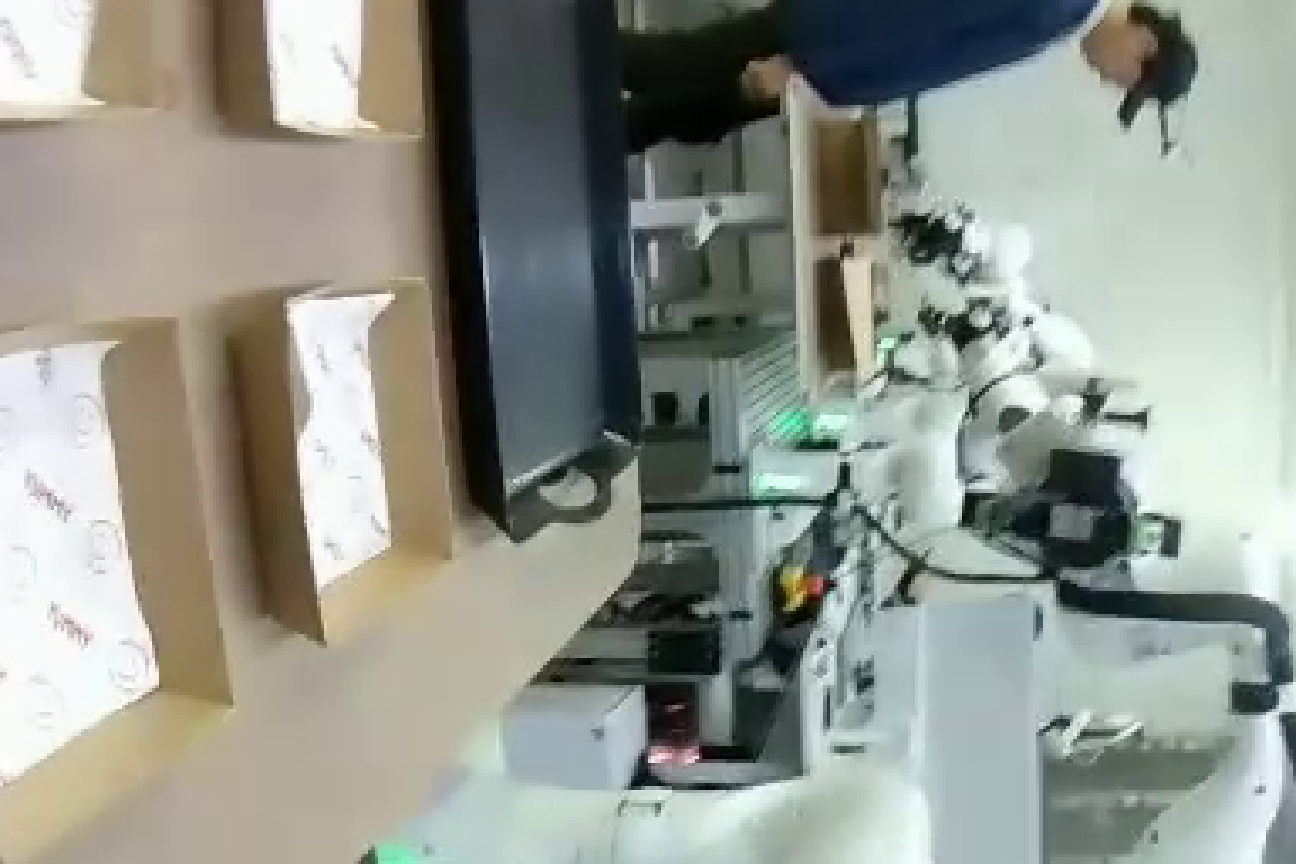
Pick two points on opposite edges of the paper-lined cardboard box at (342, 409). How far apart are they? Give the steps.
Physical size ≈ 15.3 cm
Endpoints: (328, 287), (367, 623)
Apparent size = √((367 - 328)² + (623 - 287)²) = 338 px
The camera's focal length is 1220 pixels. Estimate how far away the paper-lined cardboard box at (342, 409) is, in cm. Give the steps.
Distance from the camera = focal length × physical size / apparent size = 1220 × 15.3 / 338 = 55.2 cm
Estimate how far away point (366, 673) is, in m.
0.582
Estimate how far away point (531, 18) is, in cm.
77.0
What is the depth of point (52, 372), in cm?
35.5
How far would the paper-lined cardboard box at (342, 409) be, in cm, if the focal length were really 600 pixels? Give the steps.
Distance from the camera = focal length × physical size / apparent size = 600 × 15.3 / 338 = 27.2 cm
